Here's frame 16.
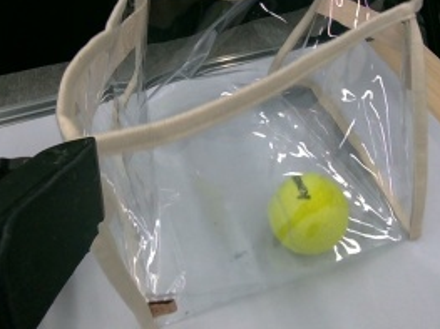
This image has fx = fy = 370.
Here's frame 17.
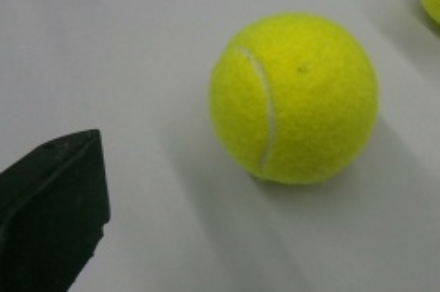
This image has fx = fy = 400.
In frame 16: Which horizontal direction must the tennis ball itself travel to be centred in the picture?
left
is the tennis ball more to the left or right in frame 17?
right
